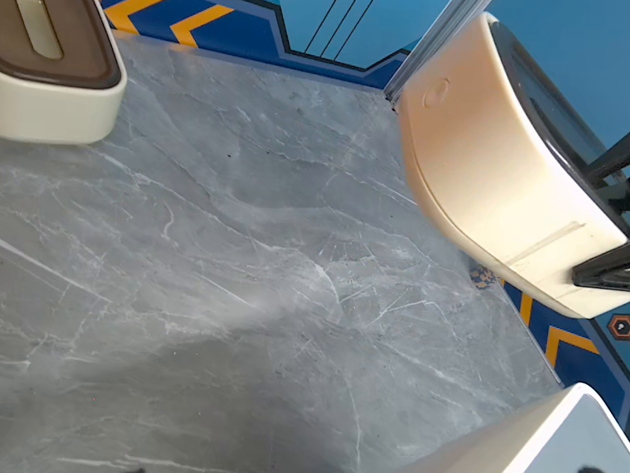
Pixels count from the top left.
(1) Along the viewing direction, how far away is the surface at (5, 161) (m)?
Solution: Approx. 0.407 metres
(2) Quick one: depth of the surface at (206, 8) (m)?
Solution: Approx. 0.632 metres
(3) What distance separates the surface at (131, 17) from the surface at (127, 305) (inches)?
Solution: Approx. 15.1 inches
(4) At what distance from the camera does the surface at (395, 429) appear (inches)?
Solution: Approx. 18.2 inches
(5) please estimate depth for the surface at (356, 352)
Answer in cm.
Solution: Approx. 49.1 centimetres
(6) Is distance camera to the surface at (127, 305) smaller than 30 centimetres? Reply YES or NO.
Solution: NO
